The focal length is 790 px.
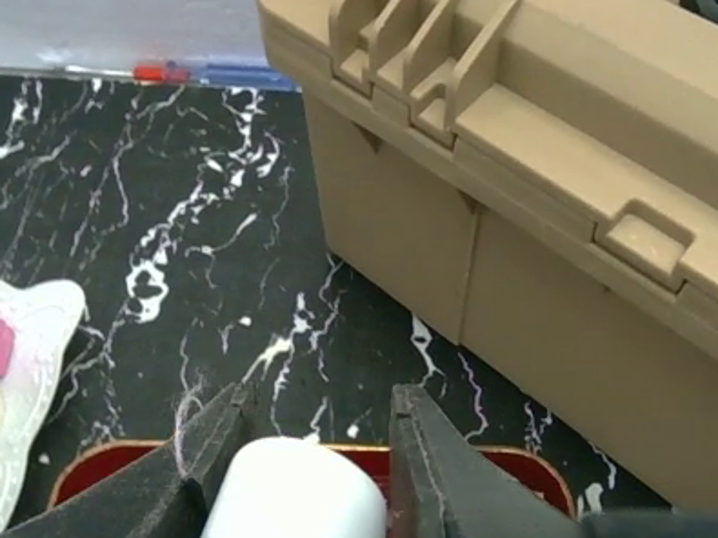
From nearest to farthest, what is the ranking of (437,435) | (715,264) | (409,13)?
(437,435)
(715,264)
(409,13)

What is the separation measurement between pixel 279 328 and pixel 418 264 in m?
0.094

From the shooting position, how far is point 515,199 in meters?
0.270

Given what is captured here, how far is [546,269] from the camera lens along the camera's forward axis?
31.6 centimetres

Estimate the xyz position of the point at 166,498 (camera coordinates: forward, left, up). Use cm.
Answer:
(8.9, 2.2, -2.7)

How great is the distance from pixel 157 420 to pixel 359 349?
112mm

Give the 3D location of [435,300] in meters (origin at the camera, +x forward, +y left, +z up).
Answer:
(0.404, -0.039, -0.017)

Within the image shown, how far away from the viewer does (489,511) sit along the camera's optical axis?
8.3 cm

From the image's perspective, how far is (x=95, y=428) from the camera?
40.1cm

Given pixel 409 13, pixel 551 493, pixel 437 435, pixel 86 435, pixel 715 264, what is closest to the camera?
pixel 437 435

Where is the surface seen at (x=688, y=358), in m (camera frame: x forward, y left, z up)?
(0.285, -0.120, -0.033)

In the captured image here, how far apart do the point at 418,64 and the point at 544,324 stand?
0.134 metres

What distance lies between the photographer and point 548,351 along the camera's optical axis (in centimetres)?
35.9

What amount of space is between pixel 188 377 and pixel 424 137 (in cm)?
20.4

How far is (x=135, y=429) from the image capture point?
40.0 cm

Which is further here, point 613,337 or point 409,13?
point 613,337

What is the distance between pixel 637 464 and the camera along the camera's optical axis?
1.190 ft

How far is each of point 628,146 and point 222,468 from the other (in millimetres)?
181

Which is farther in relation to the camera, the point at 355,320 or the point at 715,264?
the point at 355,320

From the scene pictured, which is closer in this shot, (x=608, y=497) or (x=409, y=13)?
(x=409, y=13)

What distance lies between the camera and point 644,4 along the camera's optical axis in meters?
0.251

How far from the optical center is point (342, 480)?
110 mm

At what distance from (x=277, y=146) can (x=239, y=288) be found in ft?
0.386
